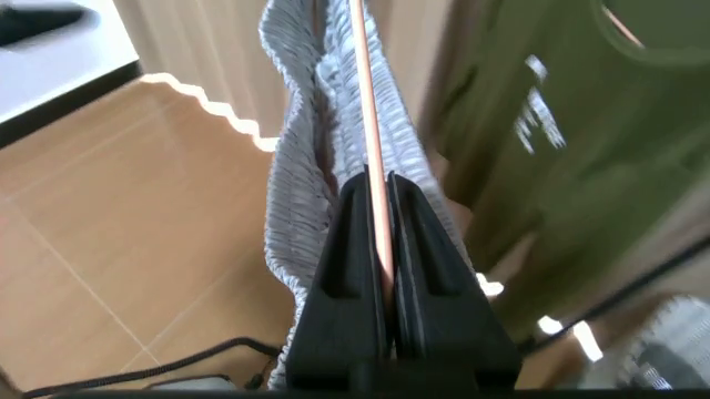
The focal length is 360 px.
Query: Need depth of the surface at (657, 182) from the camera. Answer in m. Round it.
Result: 0.3
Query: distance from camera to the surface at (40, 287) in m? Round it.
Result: 1.1
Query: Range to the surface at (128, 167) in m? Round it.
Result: 1.4
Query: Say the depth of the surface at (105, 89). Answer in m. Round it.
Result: 1.7
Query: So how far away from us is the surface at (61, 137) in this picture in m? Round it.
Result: 1.5
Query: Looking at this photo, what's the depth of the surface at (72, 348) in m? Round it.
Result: 1.0
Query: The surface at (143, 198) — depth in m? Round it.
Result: 1.4
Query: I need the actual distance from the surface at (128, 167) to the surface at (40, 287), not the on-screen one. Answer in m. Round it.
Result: 0.5
